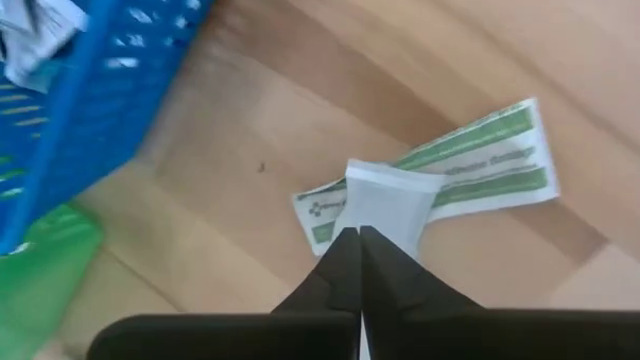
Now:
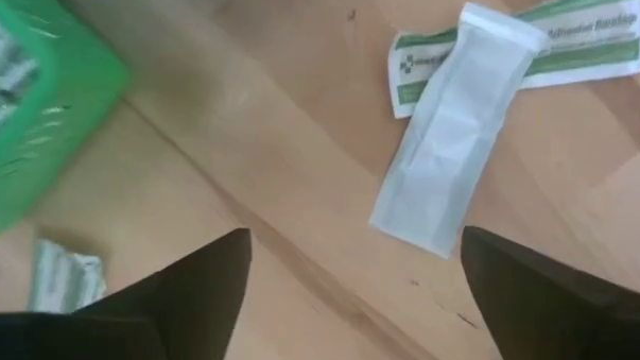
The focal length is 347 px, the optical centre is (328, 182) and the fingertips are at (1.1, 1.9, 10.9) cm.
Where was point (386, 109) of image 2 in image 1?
[306, 247]
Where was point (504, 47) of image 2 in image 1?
[395, 193]
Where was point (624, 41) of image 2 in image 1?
[526, 172]
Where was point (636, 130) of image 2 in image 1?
[569, 248]
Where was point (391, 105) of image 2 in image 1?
[308, 244]
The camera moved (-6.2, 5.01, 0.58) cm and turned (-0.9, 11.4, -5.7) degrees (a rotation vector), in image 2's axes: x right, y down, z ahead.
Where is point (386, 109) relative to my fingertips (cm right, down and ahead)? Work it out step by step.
Same point in image 1: (306, 247)
Lens distortion: small
Without the rotation = (306, 247) rotated by (0.9, -11.4, 5.7) degrees = (229, 237)
Parallax in x = 229 - 386 = -157 px
Pixels from centre = 229 - 328 = -99 px
Depth = (focal length · move right - pixels from centre · move ahead) / parallax = (347 · (-6.2) - (-99) · 0.58) / (-157) = (-2151.4 - (-57.42)) / (-157) = -2093.98 / (-157) = 13.3 cm
Right of the camera = (x - centre x) · depth / focal length = (386 - 328) · 13.3 / 347 = 2.2 cm
Down from the camera = (y - centre y) · depth / focal length = (109 - 182) · 13.3 / 347 = -2.8 cm
From the fingertips = (right, down, depth) - fingertips = (2.2, -2.8, 13.3) - (1.1, 1.9, 10.9) = (1.1, -4.7, 2.4) cm
Is that point where the fingertips would close? no
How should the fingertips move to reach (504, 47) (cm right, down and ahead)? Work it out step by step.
Same point in image 1: (395, 193)
Lens distortion: small
Without the rotation = (395, 193) rotated by (0.9, -11.4, 5.7) degrees = (324, 190)
Parallax in x = 324 - 504 = -180 px
Pixels from centre = 324 - 328 = -4 px
Depth = (focal length · move right - pixels from centre · move ahead) / parallax = (347 · (-6.2) - (-4) · 0.58) / (-180) = (-2151.4 - (-2.32)) / (-180) = -2149.08 / (-180) = 11.9 cm
Right of the camera = (x - centre x) · depth / focal length = (504 - 328) · 11.9 / 347 = 6.0 cm
Down from the camera = (y - centre y) · depth / focal length = (47 - 182) · 11.9 / 347 = -4.6 cm
From the fingertips = (right, down, depth) - fingertips = (6.0, -4.6, 11.9) - (1.1, 1.9, 10.9) = (4.9, -6.5, 1.0) cm
Is that point where the fingertips would close? no
